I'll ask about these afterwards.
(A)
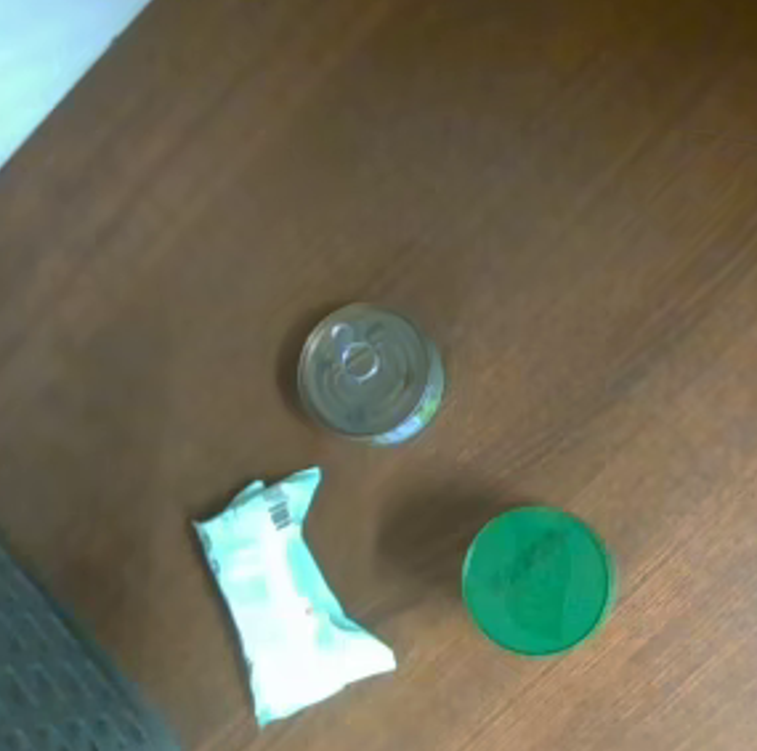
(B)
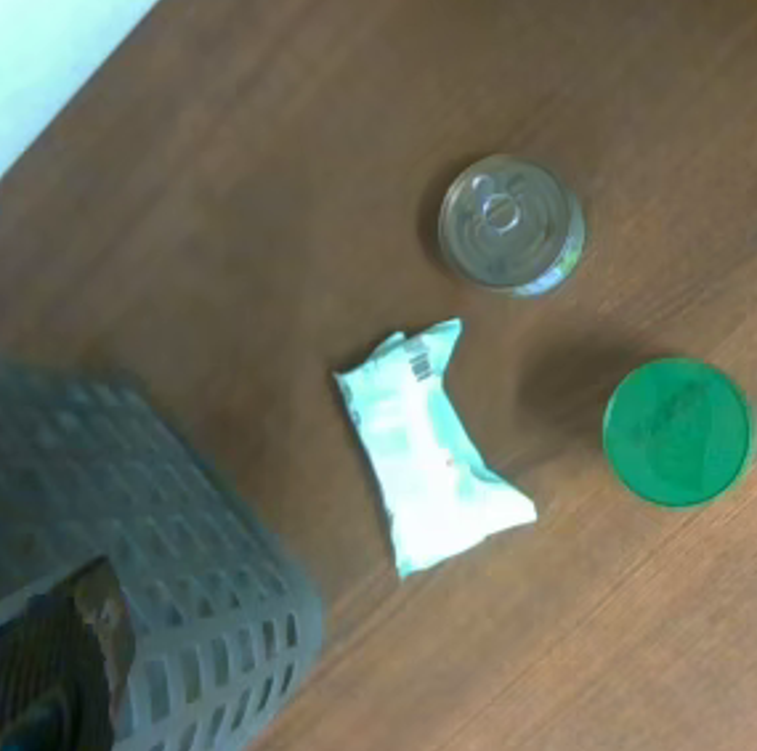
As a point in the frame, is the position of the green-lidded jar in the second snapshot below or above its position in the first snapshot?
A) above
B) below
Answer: A
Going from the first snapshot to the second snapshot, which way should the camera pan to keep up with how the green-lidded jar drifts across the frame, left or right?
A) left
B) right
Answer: B
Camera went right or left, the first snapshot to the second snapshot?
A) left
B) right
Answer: A
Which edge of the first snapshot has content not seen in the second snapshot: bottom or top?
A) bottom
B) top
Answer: B
